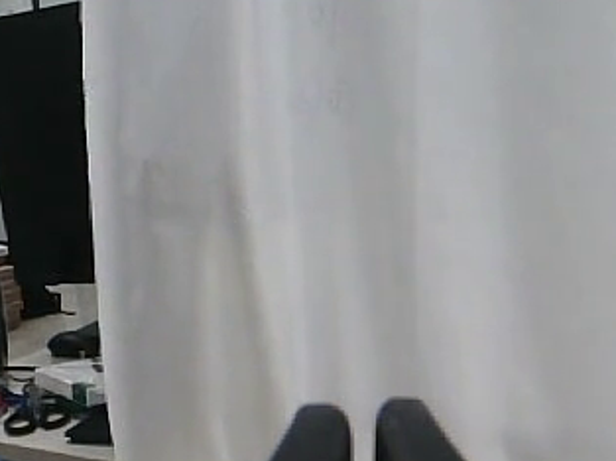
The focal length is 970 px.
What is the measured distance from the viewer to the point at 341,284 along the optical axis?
33.59 inches

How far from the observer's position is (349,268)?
0.845 m

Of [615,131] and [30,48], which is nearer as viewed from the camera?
[615,131]

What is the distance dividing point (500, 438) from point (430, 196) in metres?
0.211

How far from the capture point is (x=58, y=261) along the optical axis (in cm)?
134.6

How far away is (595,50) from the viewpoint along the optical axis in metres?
0.702

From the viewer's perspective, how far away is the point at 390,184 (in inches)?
31.82

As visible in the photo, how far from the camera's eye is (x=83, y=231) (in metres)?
1.323

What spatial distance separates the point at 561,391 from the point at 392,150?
0.237 m

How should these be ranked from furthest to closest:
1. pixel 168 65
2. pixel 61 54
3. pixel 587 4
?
1. pixel 61 54
2. pixel 168 65
3. pixel 587 4

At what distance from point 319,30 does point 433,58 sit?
106 mm

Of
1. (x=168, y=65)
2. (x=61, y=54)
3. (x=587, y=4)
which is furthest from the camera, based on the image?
(x=61, y=54)

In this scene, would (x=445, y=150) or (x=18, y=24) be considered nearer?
(x=445, y=150)

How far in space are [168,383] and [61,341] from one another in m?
0.612

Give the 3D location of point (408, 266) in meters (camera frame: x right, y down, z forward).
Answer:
(0.085, 0.031, 0.815)

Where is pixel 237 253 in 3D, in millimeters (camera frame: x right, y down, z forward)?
(-63, 20, 869)

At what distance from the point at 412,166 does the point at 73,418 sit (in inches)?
26.65

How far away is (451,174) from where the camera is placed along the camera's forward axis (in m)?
0.778

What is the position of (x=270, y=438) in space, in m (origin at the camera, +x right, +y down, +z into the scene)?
(-0.035, 0.197, 0.916)

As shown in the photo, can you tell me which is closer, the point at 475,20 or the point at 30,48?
the point at 475,20

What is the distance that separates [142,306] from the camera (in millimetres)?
950

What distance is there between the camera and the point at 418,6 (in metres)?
0.765

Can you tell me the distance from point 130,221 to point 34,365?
24.15 inches
